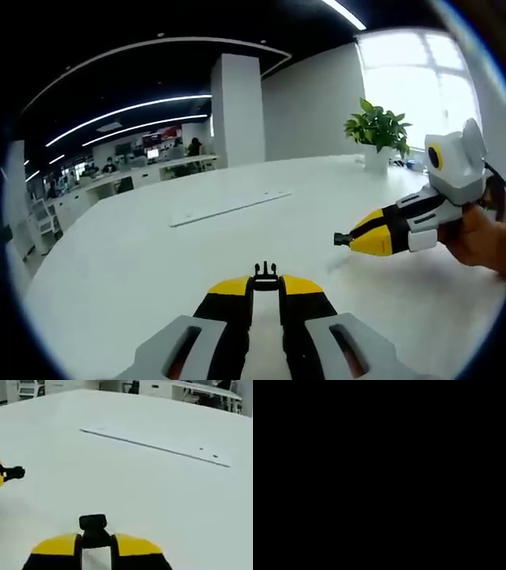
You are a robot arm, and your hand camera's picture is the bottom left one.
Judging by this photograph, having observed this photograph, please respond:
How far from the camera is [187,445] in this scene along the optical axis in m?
0.350

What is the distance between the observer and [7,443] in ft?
0.985

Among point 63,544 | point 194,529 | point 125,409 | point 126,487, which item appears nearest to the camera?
point 63,544

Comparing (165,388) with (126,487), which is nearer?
(126,487)

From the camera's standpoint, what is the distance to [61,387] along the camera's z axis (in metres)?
2.619

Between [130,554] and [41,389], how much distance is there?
330.8 centimetres

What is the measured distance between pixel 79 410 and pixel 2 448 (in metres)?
0.289

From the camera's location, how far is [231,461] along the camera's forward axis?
0.306 m

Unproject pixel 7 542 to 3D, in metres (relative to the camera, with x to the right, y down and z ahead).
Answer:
(-0.097, 0.060, 0.137)

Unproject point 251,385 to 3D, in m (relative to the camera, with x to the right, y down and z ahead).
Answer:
(1.886, -1.214, 2.223)

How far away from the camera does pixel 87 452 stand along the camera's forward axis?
0.293 m

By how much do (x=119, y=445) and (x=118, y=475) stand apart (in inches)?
3.83

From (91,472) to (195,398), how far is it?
3.532m

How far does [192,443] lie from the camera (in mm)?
355

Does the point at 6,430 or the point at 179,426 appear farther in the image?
the point at 179,426

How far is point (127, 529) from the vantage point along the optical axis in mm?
170

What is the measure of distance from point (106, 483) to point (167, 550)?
10.6cm

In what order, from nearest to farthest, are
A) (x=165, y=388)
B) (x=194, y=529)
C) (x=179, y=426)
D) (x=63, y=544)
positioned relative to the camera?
(x=63, y=544)
(x=194, y=529)
(x=179, y=426)
(x=165, y=388)

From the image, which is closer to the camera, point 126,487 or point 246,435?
point 126,487

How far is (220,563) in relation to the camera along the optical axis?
141 millimetres

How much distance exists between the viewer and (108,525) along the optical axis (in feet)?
0.564

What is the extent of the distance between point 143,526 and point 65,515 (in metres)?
0.072

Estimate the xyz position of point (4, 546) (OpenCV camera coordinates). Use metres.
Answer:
(-0.097, 0.062, 0.133)
